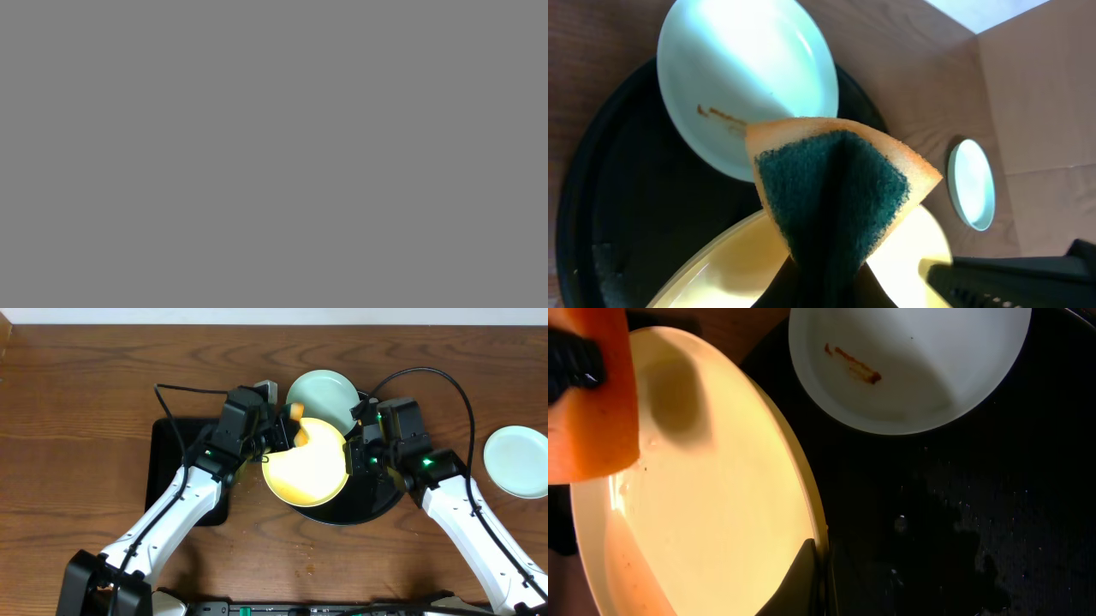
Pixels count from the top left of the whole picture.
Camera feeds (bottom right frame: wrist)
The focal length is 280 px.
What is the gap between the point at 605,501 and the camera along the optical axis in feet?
0.569

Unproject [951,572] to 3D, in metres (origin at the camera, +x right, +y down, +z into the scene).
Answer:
(0.102, 0.086, 0.213)

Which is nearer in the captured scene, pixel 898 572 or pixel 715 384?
pixel 715 384

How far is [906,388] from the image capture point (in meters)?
0.234

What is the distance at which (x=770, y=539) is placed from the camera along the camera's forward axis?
0.119 m

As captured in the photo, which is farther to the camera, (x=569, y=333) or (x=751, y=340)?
(x=751, y=340)

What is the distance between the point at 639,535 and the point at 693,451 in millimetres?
73

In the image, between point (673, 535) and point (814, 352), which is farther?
point (814, 352)

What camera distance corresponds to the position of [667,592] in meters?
0.159

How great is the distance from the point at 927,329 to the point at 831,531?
0.190 metres

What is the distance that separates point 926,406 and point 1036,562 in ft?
0.459

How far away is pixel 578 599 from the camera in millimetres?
318

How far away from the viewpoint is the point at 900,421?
0.755 feet

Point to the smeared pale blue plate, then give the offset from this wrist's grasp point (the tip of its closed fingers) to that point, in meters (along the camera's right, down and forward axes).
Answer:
[907, 367], offset (0.075, -0.114, 0.140)

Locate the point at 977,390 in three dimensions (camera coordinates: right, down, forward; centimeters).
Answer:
(11.9, -5.3, 20.8)

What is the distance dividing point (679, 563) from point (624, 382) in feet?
0.329

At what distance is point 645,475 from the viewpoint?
16.2 cm

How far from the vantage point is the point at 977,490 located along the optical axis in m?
0.216
